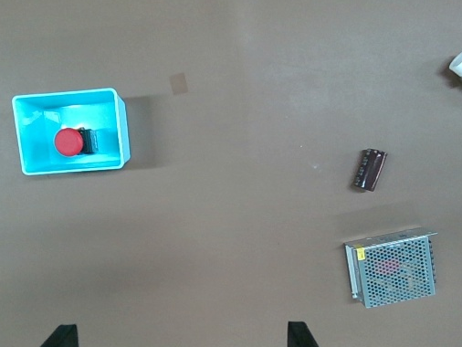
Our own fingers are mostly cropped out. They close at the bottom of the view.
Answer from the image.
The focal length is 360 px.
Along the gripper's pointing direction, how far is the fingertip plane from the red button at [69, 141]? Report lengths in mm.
323 millimeters.
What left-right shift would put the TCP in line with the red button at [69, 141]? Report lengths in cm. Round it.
Left 18 centimeters.
